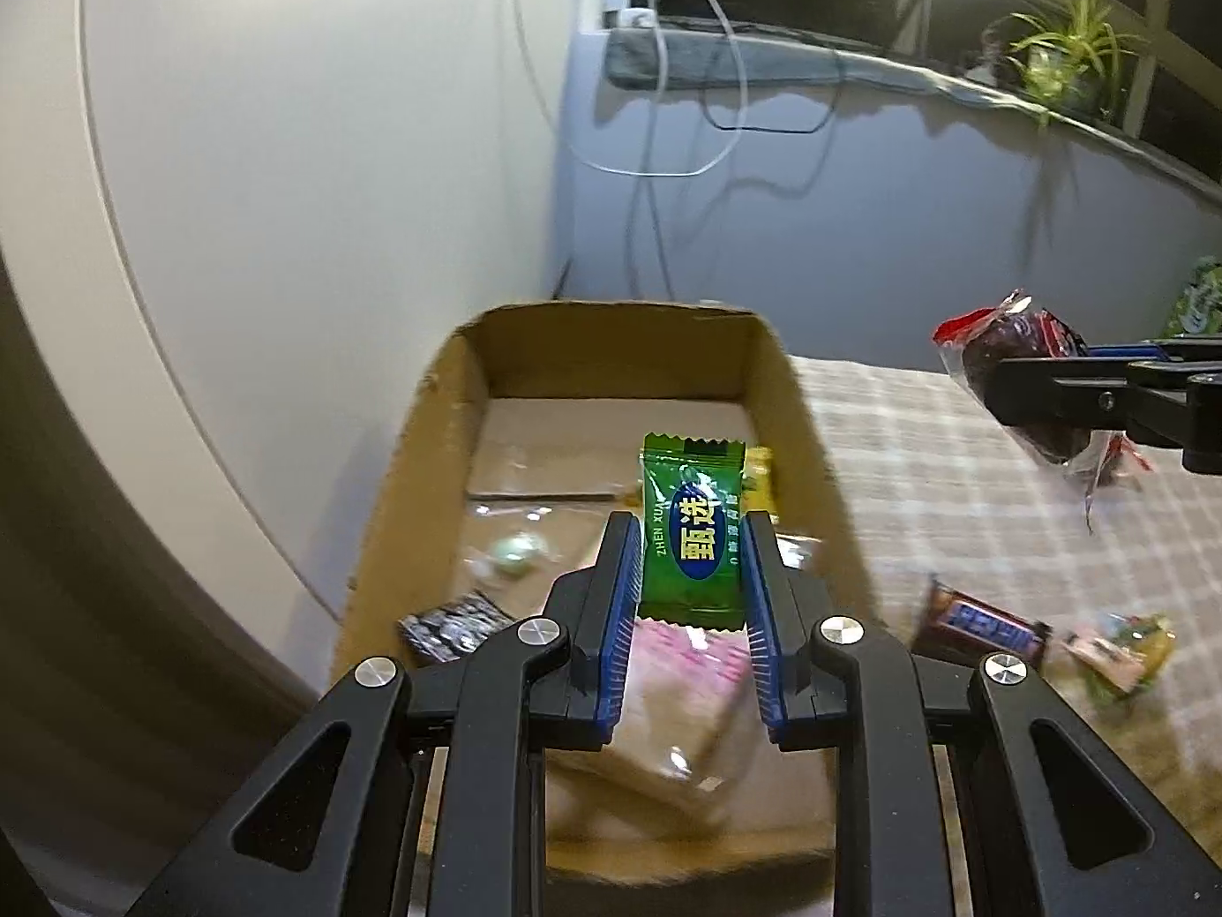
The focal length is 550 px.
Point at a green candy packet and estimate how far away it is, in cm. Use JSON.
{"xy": [692, 526], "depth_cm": 11.8}
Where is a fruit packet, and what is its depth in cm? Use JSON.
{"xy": [1009, 341], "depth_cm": 13.7}
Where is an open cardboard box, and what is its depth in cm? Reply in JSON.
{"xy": [436, 420], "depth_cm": 23.4}
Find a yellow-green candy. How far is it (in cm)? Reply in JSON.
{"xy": [1124, 650], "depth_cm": 18.5}
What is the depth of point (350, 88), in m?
0.18
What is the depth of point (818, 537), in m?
0.21
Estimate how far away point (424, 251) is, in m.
0.30
